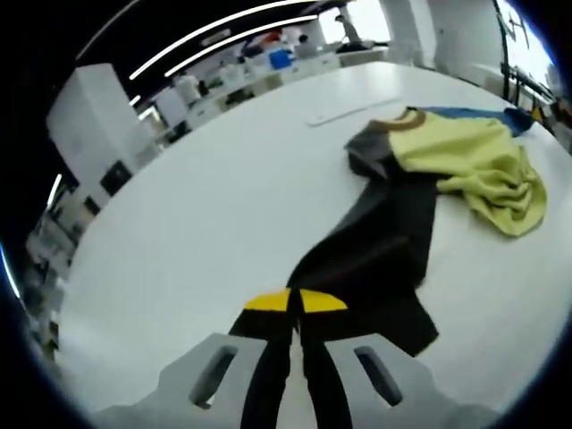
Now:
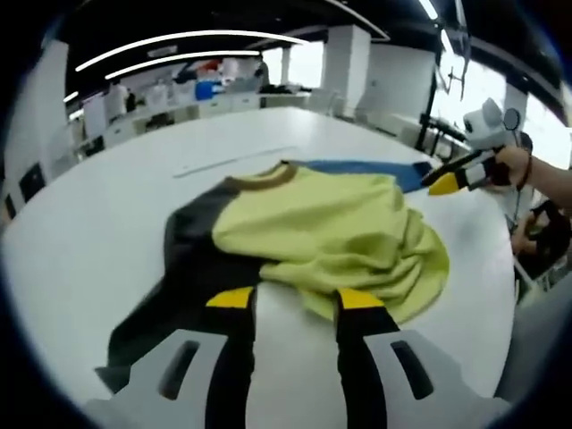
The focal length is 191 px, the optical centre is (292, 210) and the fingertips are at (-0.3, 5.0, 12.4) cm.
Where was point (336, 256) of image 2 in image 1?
[486, 171]
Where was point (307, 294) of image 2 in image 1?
[474, 199]
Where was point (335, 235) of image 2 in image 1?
[479, 158]
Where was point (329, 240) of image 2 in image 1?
[477, 161]
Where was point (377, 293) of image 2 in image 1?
[510, 204]
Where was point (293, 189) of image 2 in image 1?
[431, 127]
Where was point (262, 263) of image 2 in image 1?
[437, 178]
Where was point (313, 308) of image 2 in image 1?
[479, 210]
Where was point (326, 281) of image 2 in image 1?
[486, 189]
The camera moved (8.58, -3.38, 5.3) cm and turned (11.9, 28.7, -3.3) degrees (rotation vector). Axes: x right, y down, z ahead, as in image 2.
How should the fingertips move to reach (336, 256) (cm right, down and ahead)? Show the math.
Same point in image 1: (486, 171)
Lens distortion: too large to triangulate
Depth ≈ 14.7 cm
Right of the camera ≈ 3.5 cm
Down from the camera ≈ 3.7 cm
From the fingertips = (right, down, depth) - fingertips = (3.5, 3.7, 14.7) - (-0.3, 5.0, 12.4) = (3.8, -1.3, 2.3) cm
Would closing now pinch that exact spot? no
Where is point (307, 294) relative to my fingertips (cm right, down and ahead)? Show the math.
Same point in image 1: (474, 199)
Lens distortion: too large to triangulate
Depth ≈ 13.8 cm
Right of the camera ≈ 1.1 cm
Down from the camera ≈ 6.6 cm
From the fingertips = (right, down, depth) - fingertips = (1.1, 6.6, 13.8) - (-0.3, 5.0, 12.4) = (1.4, 1.6, 1.4) cm
Would closing now pinch that exact spot? maybe
